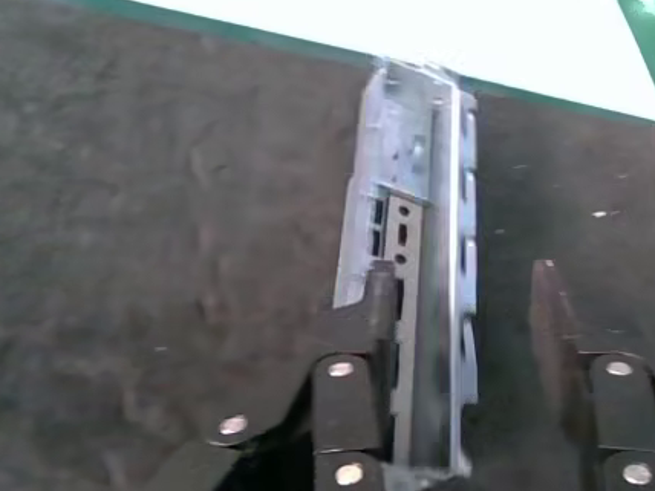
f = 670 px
1. What's the camera's distance to the black container at (54,286)? (in cm)
16.6
2. What's the straight distance from the spot at (239,344) over to the black container at (54,286)? (in cm)
4.4
3. From the camera, how far is the spot at (13,286)? (in cm)
16.3
4. Which of the spot at (74,3) and the spot at (239,344) is at the front, depth-wise?
spot at (239,344)
5. Tell me which of the spot at (84,370) and the spot at (605,11) sits nearer to the lens.
spot at (84,370)
